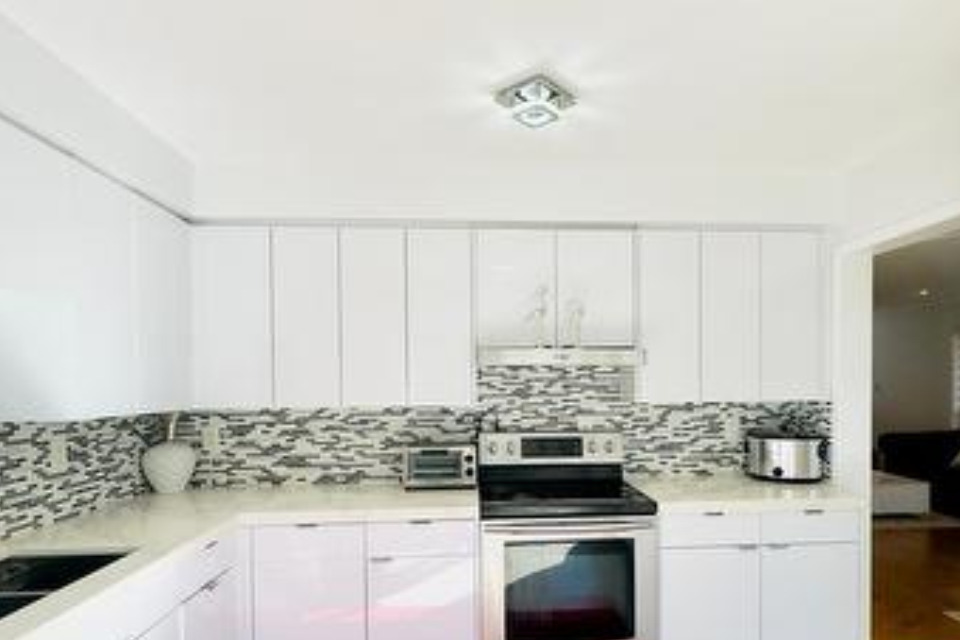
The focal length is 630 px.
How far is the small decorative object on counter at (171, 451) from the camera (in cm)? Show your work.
Edge pixels: (173, 412), (172, 494)
True size ≈ 38.0 cm
Size in the image = √((173 - 172)² + (494 - 412)²) = 82 px
Depth = focal length · true size / size in the image = 630 · 38.0 / 82 = 292.0 cm
